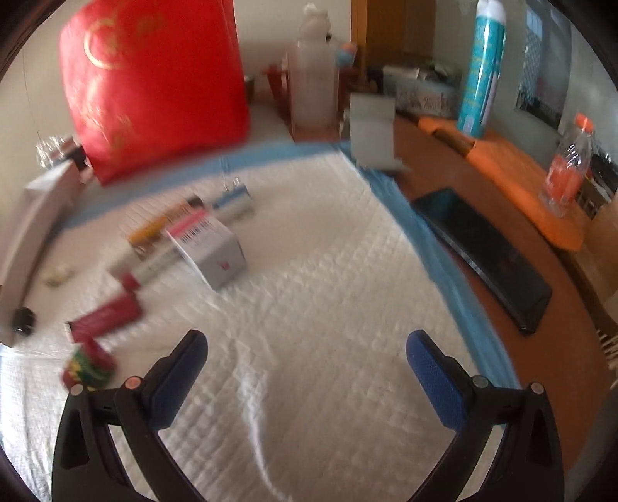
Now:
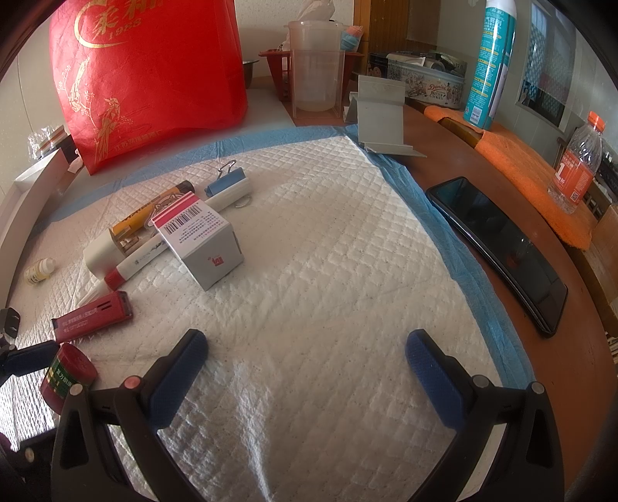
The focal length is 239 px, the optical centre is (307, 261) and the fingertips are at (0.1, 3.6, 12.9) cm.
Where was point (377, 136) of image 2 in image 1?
[368, 152]
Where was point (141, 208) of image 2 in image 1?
[156, 220]
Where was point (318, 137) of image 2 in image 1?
[314, 154]
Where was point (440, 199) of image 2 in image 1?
[424, 209]
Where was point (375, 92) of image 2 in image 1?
[366, 110]
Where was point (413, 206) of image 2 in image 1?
[398, 217]
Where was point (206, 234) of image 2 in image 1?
[214, 243]
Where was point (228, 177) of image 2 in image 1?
[233, 192]
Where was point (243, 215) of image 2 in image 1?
[246, 226]
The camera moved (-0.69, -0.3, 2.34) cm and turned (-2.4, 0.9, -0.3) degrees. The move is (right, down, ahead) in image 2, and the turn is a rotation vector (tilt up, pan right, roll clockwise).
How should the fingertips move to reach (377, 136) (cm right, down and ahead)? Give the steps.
Same point in image 1: (368, 152)
Lens distortion: too large to triangulate
Estimated depth ≈ 22.6 cm
Right of the camera ≈ 7.7 cm
Down from the camera ≈ -13.6 cm
Offset = (right, down, depth) − fingertips = (7.7, -13.6, 22.6) − (0.1, 3.6, 12.9) = (7.6, -17.2, 9.7) cm
Between the fingers? no
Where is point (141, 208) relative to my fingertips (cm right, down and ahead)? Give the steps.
Same point in image 1: (156, 220)
Lens distortion: too large to triangulate
Estimated depth ≈ 15.4 cm
Right of the camera ≈ -13.2 cm
Down from the camera ≈ -4.2 cm
Offset = (right, down, depth) − fingertips = (-13.2, -4.2, 15.4) − (0.1, 3.6, 12.9) = (-13.3, -7.8, 2.5) cm
Between the fingers? no
